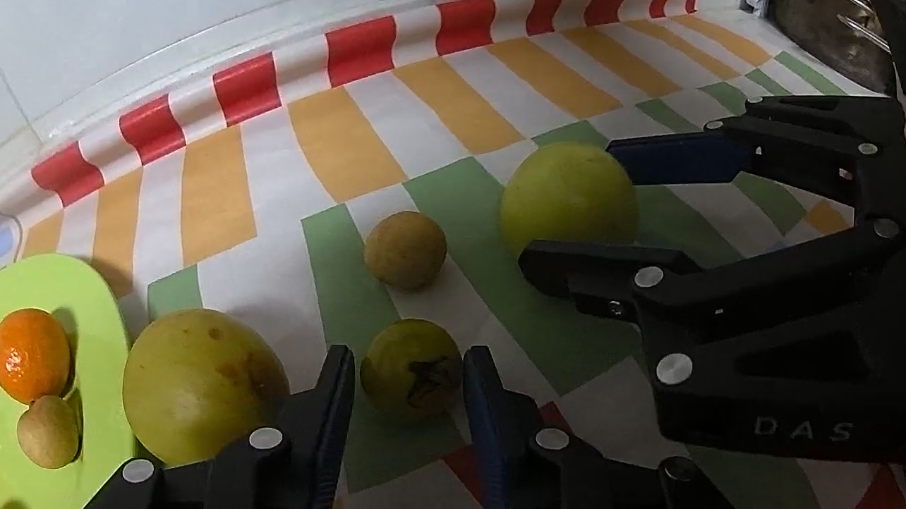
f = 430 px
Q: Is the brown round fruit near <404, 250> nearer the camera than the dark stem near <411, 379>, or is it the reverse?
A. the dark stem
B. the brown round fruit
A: A.
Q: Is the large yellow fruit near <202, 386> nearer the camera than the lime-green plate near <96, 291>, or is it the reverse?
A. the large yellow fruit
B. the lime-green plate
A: A.
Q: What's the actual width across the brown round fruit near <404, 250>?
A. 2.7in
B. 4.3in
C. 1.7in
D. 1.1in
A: D.
